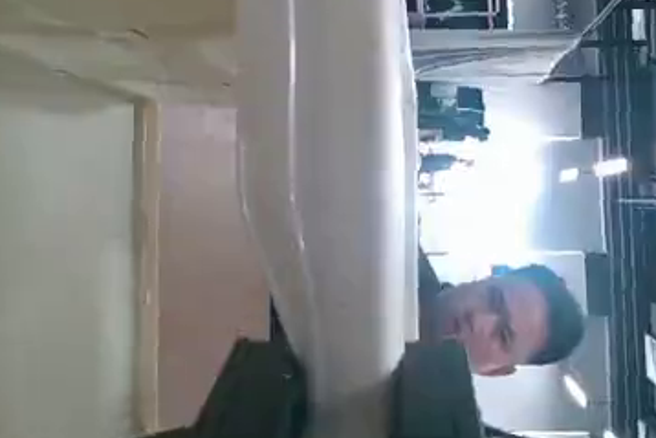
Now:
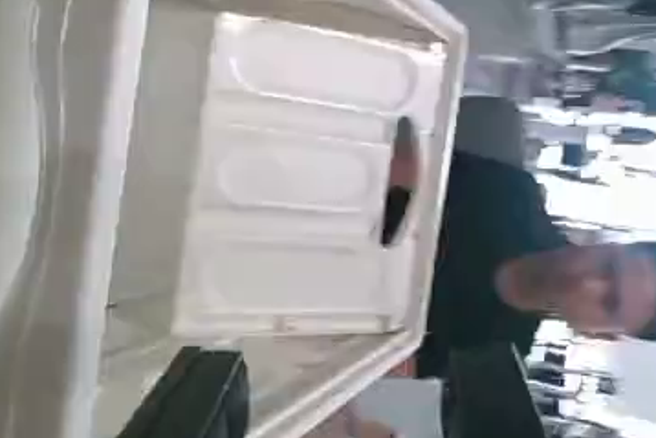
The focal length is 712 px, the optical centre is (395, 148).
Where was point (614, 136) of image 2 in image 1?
[415, 166]
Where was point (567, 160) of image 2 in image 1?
hidden
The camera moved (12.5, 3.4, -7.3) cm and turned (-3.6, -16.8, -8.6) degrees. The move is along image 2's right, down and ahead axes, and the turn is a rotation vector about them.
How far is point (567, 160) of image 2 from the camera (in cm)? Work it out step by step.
In image 1: hidden, so can't triangulate
Depth ≈ 648.1 cm
